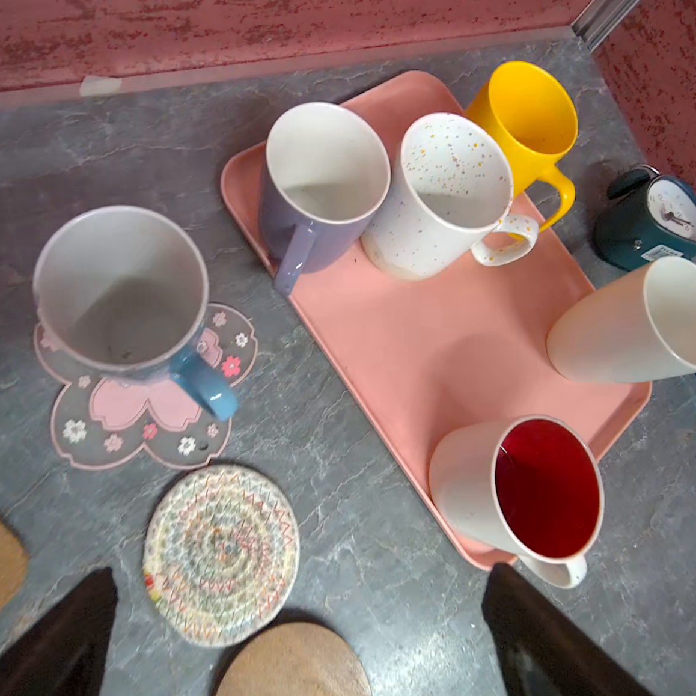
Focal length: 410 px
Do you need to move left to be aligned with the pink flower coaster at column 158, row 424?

Yes.

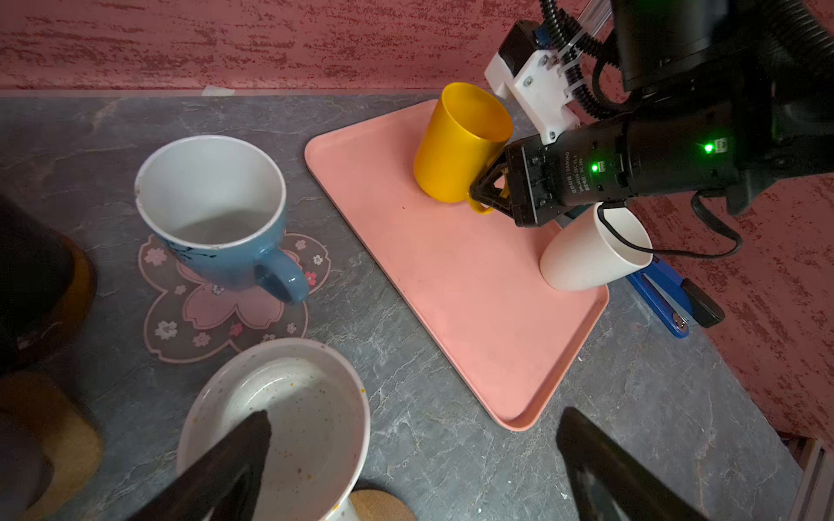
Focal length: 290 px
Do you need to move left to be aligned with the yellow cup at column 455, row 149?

No.

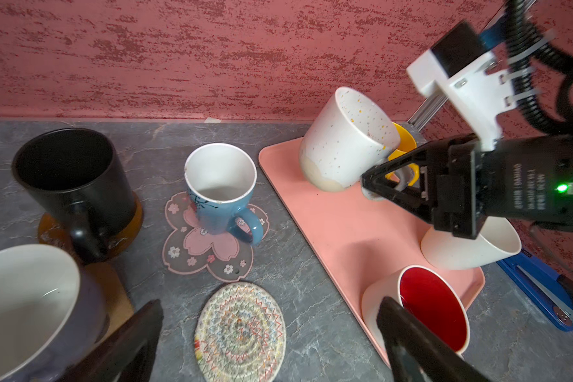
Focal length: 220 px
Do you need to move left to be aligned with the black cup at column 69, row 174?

Yes.

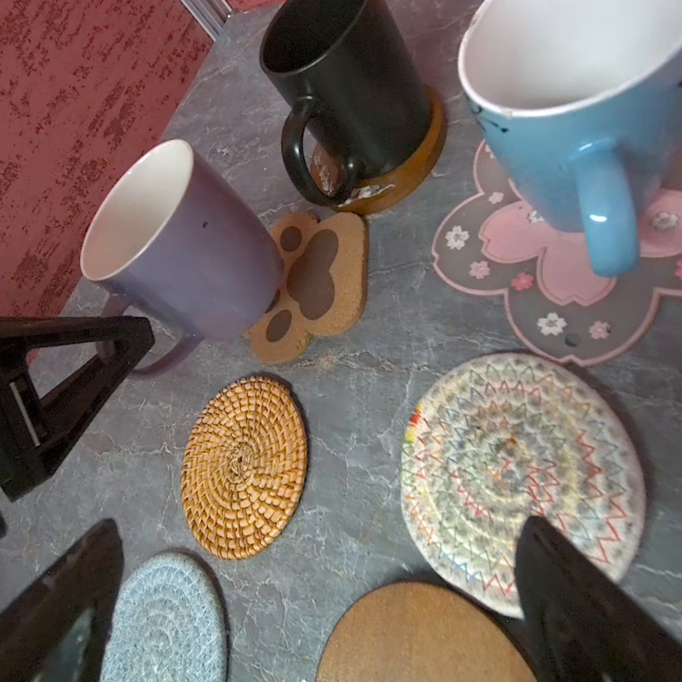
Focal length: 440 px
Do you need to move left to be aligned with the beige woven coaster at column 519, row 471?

No.

